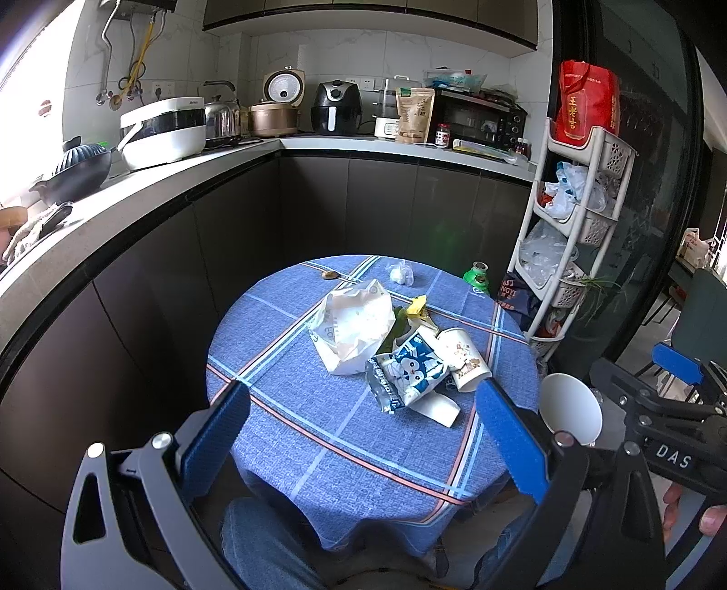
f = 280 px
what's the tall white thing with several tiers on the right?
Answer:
It's a storage rack with basket shelves holding bags.
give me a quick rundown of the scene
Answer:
It's a kitchen with a curved counter along dark cabinets, with small appliances lined up on top. In the middle is a cloth-covered table with packaging and litter on it. Black gripper arms with blue pads reach in from the bottom and right.
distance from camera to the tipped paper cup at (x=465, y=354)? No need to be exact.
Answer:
14 inches
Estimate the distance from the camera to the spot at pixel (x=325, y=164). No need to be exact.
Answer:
44 inches
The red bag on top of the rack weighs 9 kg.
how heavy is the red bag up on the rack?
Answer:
9 kg
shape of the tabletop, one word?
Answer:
Round
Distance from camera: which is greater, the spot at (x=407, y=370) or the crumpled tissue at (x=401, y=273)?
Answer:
The crumpled tissue
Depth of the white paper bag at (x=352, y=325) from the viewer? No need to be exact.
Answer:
17 inches
